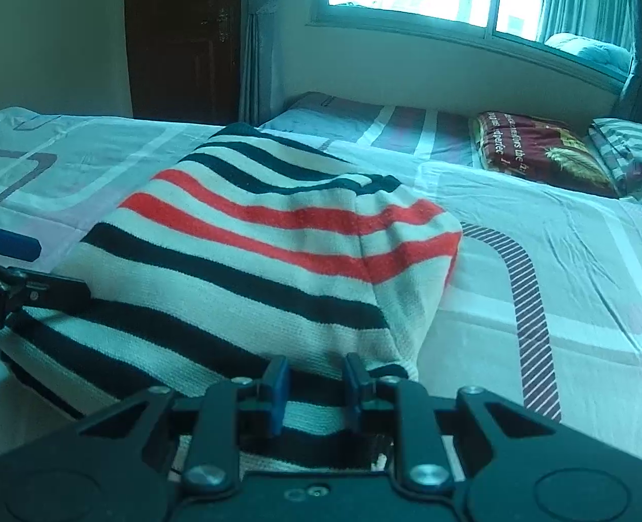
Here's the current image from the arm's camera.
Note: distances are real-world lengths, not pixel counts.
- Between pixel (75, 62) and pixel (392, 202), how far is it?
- 7.4 ft
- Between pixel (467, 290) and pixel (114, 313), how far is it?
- 0.7 ft
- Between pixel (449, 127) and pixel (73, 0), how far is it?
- 6.9 ft
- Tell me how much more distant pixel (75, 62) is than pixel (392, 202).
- 4.4 ft
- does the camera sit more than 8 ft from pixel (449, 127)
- no
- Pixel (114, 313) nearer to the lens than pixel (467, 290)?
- yes
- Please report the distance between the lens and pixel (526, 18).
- 6.0 ft
